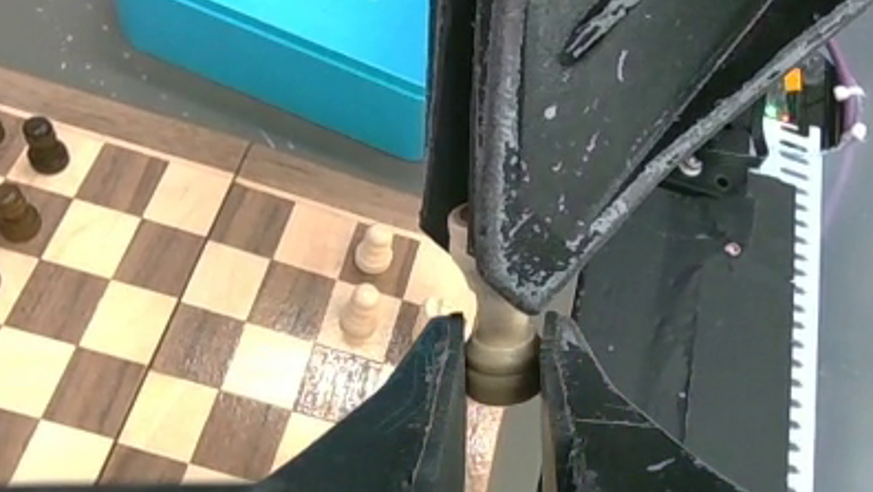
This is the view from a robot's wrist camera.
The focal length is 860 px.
(1) What's the spacing between the jaw tips and the blue tray @ (333, 60)?
Solution: 0.281 m
(2) What's the spacing between the jaw tips and the board @ (157, 343)?
Solution: 0.241 m
